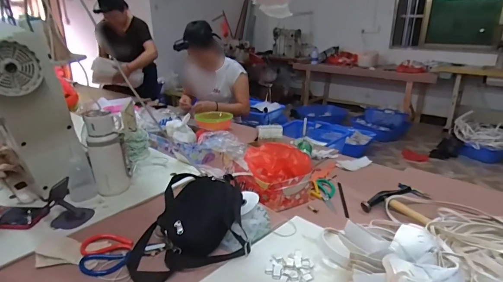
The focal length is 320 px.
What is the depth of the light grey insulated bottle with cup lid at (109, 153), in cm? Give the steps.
Opposite edges: (97, 109), (115, 195)
Real size ~ 23.3 cm
Size in the image = sqrt((115 - 97)**2 + (195 - 109)**2) = 88 px
Depth = focal length * real size / size in the image = 320 * 23.3 / 88 = 84.7 cm
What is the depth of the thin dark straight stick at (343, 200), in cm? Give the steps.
Opposite edges: (339, 182), (347, 218)
Real size ~ 12.1 cm
Size in the image = sqrt((347 - 339)**2 + (218 - 182)**2) = 37 px
Depth = focal length * real size / size in the image = 320 * 12.1 / 37 = 104.6 cm
